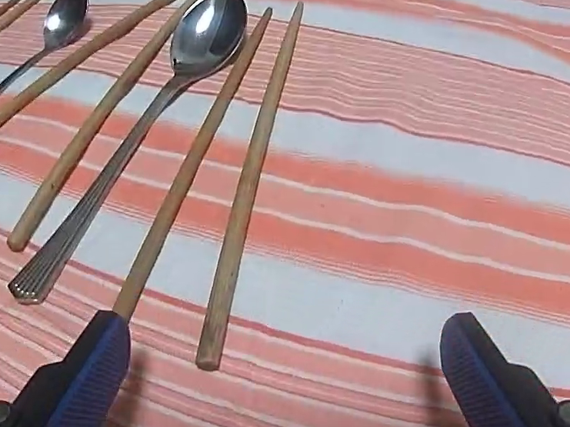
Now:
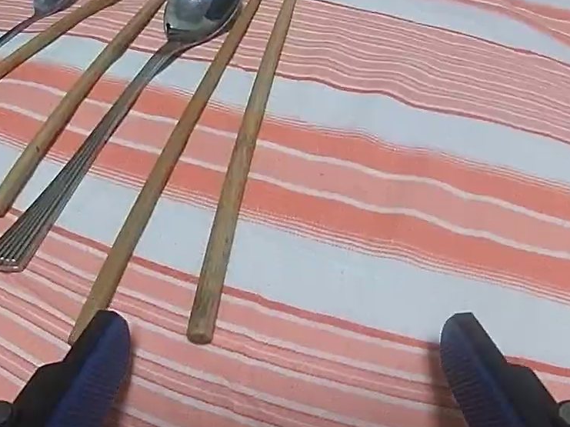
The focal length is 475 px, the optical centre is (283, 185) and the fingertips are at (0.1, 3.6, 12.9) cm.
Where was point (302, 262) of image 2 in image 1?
[304, 292]
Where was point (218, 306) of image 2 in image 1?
[225, 335]
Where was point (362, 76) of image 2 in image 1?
[363, 105]
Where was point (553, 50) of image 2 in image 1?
[553, 68]
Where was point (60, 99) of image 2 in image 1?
[72, 135]
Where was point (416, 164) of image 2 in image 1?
[414, 192]
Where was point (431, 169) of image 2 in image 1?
[428, 197]
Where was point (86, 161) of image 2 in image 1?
[99, 196]
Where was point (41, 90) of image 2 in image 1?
[54, 126]
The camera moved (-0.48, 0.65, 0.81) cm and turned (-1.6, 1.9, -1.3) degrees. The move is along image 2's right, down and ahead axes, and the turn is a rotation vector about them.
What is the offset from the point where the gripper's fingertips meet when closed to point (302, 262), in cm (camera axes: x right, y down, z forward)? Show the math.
Same point in image 1: (304, 292)
Lens distortion: small
With the camera's turn undone = (304, 292) rotated by (1.6, -1.9, 1.3) degrees = (286, 278)
Parallax in x = 286 − 302 = -16 px
Pixels from centre = 286 − 283 = 3 px
Depth = (focal length × move right − pixels from centre × move ahead) / parallax = (475 × (-0.48) − 3 × 0.81) / (-16) = (-228 − 2.43) / (-16) = -230.43 / (-16) = 14.4 cm
Right of the camera = (x − centre x) × depth / focal length = (302 − 283) × 14.4 / 475 = 0.6 cm
Down from the camera = (y − centre y) × depth / focal length = (262 − 185) × 14.4 / 475 = 2.3 cm
Offset = (right, down, depth) − fingertips = (0.6, 2.3, 14.4) − (0.1, 3.6, 12.9) = (0.5, -1.3, 1.5) cm
Between the fingers? no
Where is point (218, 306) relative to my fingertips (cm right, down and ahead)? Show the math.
Same point in image 1: (225, 335)
Lens distortion: too large to triangulate
Depth by eye ≈ 12.6 cm
Right of the camera = (x − centre x) × depth / focal length = (218 − 283) × 12.6 / 475 = -1.7 cm
Down from the camera = (y − centre y) × depth / focal length = (306 − 185) × 12.6 / 475 = 3.2 cm
Offset = (right, down, depth) − fingertips = (-1.7, 3.2, 12.6) − (0.1, 3.6, 12.9) = (-1.8, -0.4, -0.3) cm
Between the fingers? yes
